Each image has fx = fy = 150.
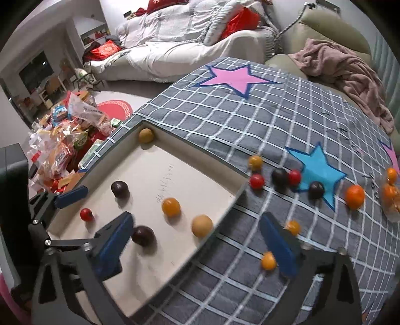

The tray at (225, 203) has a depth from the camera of 19.1 cm.
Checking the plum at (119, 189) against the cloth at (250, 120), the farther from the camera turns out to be the cloth.
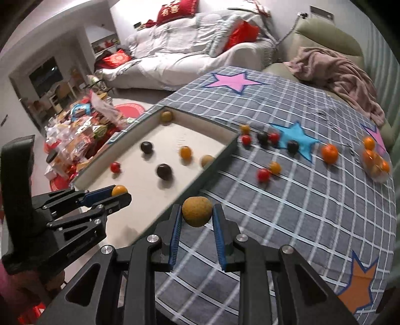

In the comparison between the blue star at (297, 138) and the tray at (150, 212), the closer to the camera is the tray.
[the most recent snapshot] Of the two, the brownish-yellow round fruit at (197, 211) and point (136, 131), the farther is point (136, 131).
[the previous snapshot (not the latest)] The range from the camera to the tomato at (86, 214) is 18.5 cm.
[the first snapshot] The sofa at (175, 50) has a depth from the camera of 91.5 cm.
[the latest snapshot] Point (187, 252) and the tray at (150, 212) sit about 8.4 cm from each other.
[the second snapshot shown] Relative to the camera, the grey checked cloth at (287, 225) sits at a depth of 18.0 cm.
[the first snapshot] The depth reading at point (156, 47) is 108.3 cm.
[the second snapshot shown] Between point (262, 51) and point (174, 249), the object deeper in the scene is point (262, 51).
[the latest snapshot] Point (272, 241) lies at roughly 17.2 cm from the camera.
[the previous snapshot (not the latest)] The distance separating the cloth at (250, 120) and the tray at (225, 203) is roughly 16.8 cm.
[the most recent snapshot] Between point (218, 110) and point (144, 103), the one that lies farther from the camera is point (144, 103).
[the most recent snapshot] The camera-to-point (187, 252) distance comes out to 18.3 cm.
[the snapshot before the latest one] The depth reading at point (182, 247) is 16.7 cm.
